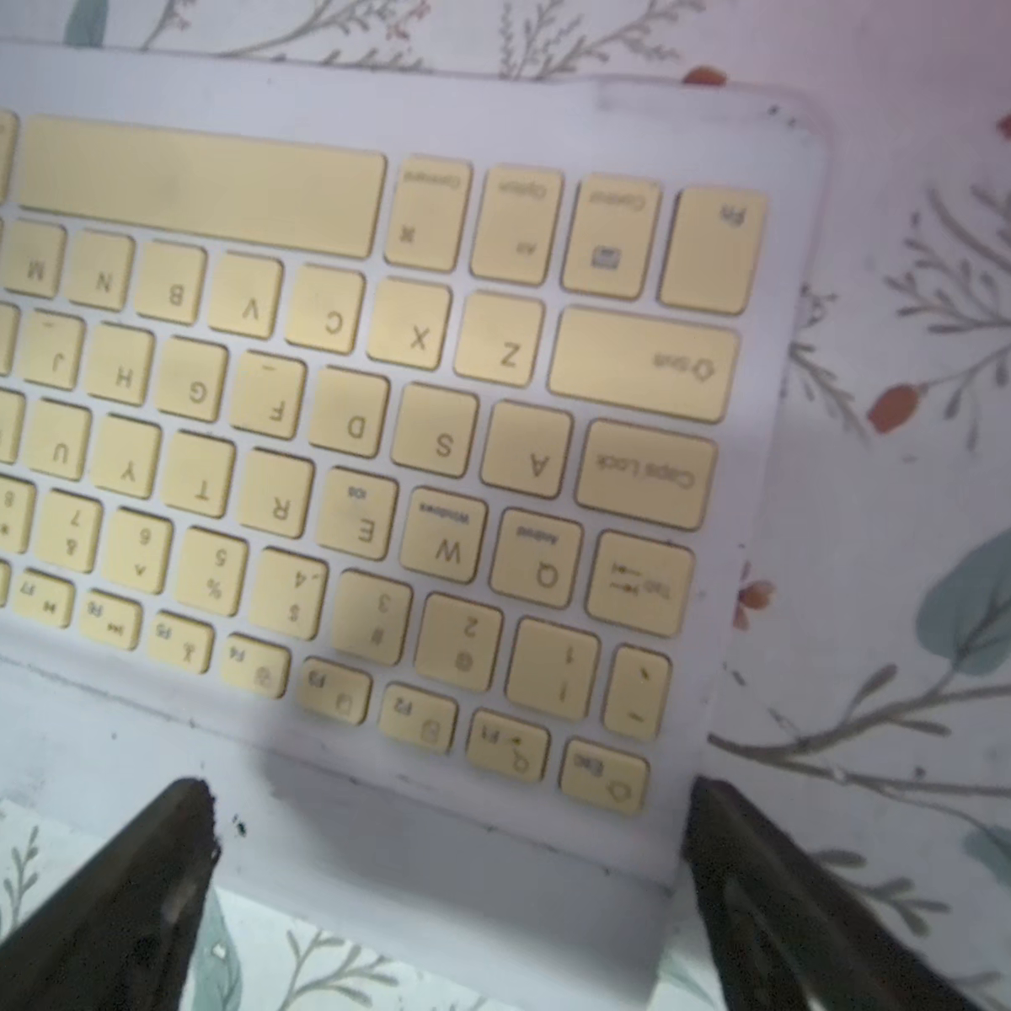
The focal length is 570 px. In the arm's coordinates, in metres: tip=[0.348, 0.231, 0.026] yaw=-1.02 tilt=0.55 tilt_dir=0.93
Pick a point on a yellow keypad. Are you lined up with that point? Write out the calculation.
Yellow keypad: pixel (251, 661)
Where the gripper would land: (464, 793)
Offset right in the picture ~ -0.043 m
Offset up in the picture ~ 0.020 m
Picture right, in the arm's axes = (cos(yaw), sin(yaw)) = (cos(-1.02), sin(-1.02)) = (0.523, -0.852)
Picture up, in the arm's axes = (-sin(yaw), cos(yaw)) = (0.852, 0.523)
Move = offset right * picture right + offset up * picture up = -0.043 * (0.523, -0.852) + 0.020 * (0.852, 0.523) = (-0.005, 0.047) m
Target = tip + move = (0.348, 0.231) + (-0.005, 0.047) = (0.343, 0.278) m
Distance to move = sqrt((-0.005)**2 + 0.047**2) = 0.047 m
Lined up (within 0.02 m)? 0.047 >= 0.02, so no
